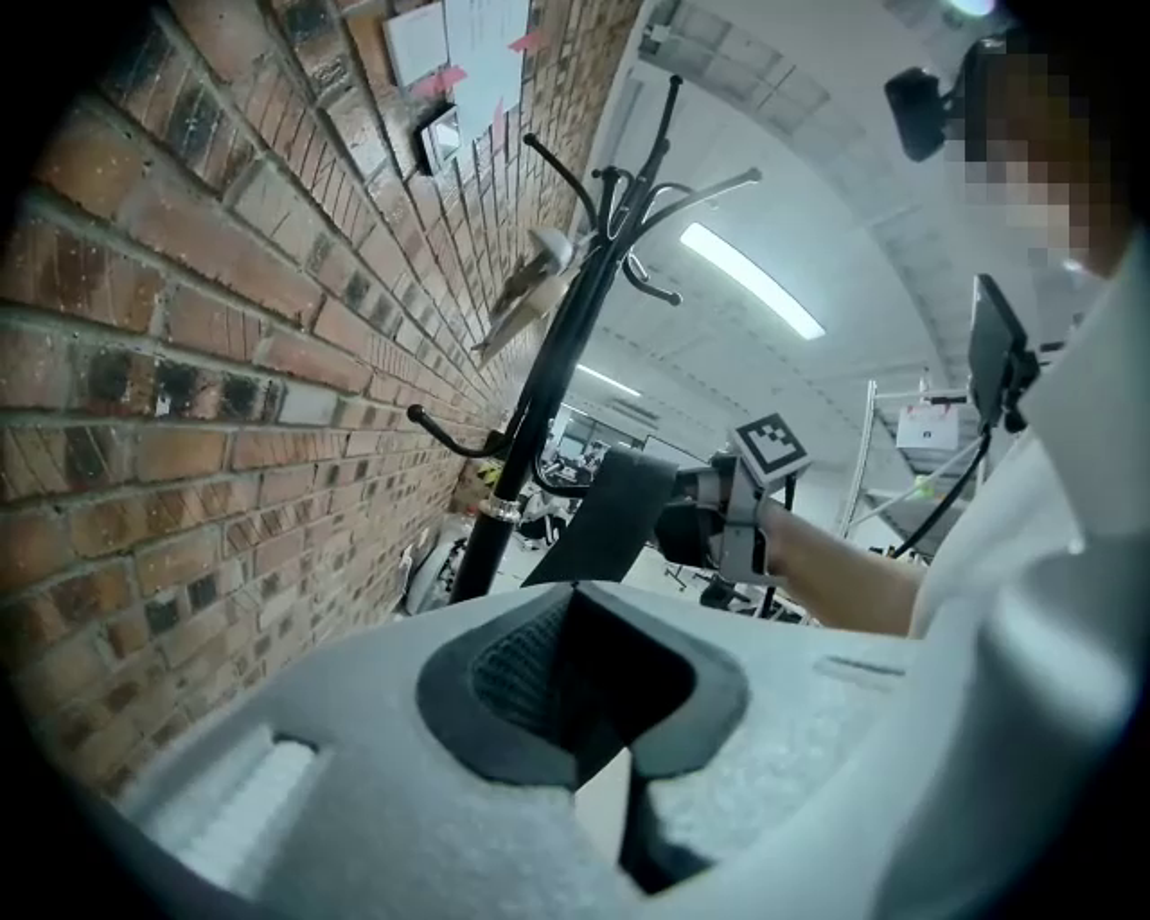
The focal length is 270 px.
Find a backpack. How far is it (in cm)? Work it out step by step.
Pixel: (620, 513)
Endpoints: (577, 511), (639, 551)
Span in the image = √((639 - 577)² + (551 - 511)²) = 74 px
Real span ≈ 6.2 cm
Distance = focal length · real span / span in the image = 270 · 6.2 / 74 = 22.6 cm
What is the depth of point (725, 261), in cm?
126.2
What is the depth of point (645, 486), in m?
0.22
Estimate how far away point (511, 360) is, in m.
1.81
